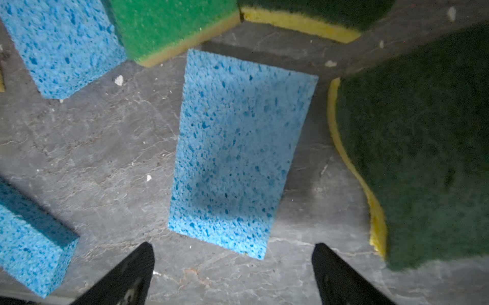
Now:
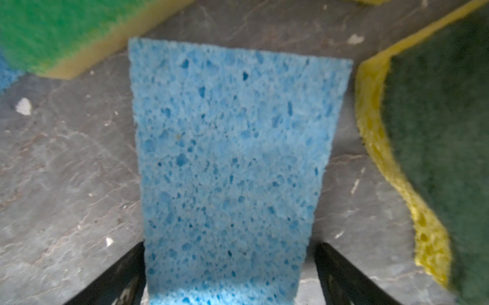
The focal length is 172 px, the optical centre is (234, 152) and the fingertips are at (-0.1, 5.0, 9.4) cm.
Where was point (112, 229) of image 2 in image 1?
[152, 169]
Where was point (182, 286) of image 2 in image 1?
[191, 213]
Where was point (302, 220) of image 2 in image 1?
[278, 180]
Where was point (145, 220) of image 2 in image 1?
[176, 161]
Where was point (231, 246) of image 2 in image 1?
[228, 190]
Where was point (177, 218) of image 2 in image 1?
[196, 163]
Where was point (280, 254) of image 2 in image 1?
[260, 202]
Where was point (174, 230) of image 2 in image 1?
[193, 171]
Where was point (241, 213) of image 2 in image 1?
[237, 167]
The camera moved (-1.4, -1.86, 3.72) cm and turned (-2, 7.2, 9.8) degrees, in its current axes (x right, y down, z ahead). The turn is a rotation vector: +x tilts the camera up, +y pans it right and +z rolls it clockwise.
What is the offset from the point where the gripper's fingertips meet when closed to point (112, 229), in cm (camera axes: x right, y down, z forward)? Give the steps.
Match in image 1: (152, 169)
Lens distortion: small
With the camera's turn undone = (152, 169) rotated by (2, -7.2, -9.8) degrees = (128, 180)
Disparity in y = 180 − 229 = -49 px
Pixels from centre = 180 − 152 = 28 px
Depth = (focal length × move down − pixels from centre × move ahead) ÷ disparity = (172 × (-1.86) − 28 × 3.72) ÷ (-49) = (-319.92 − 104.16) ÷ (-49) = -424.08 ÷ (-49) = 8.7 cm
Right of the camera ≈ -6.1 cm
Down from the camera ≈ 3.6 cm
From the fingertips = (right, down, depth) − fingertips = (-6.1, 3.6, 8.7) − (-0.1, 5.0, 9.4) = (-6.0, -1.4, -0.7) cm
Between the fingers? no
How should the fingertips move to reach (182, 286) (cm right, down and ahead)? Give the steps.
Match in image 1: (191, 213)
Lens distortion: small
With the camera's turn undone = (191, 213) rotated by (2, -7.2, -9.8) degrees = (179, 217)
Disparity in y = 217 − 286 = -69 px
Pixels from centre = 217 − 152 = 65 px
Depth = (focal length × move down − pixels from centre × move ahead) ÷ disparity = (172 × (-1.86) − 65 × 3.72) ÷ (-69) = (-319.92 − 241.8) ÷ (-69) = -561.72 ÷ (-69) = 8.1 cm
Right of the camera ≈ -2.4 cm
Down from the camera ≈ 5.9 cm
From the fingertips = (right, down, depth) − fingertips = (-2.4, 5.9, 8.1) − (-0.1, 5.0, 9.4) = (-2.3, 0.9, -1.3) cm
Between the fingers? maybe
